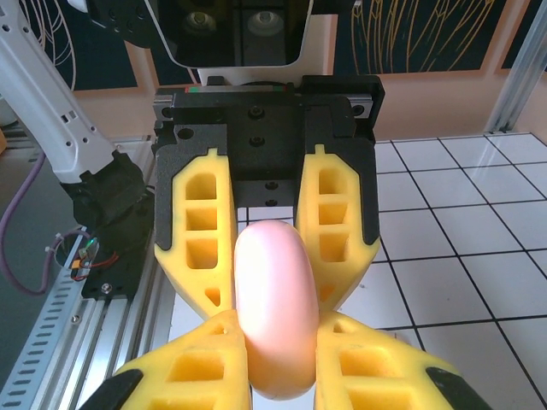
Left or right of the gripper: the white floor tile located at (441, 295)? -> right
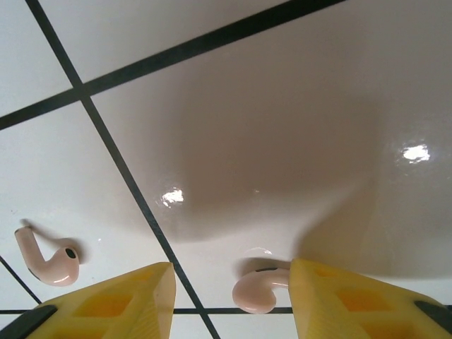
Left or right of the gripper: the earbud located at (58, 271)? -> left
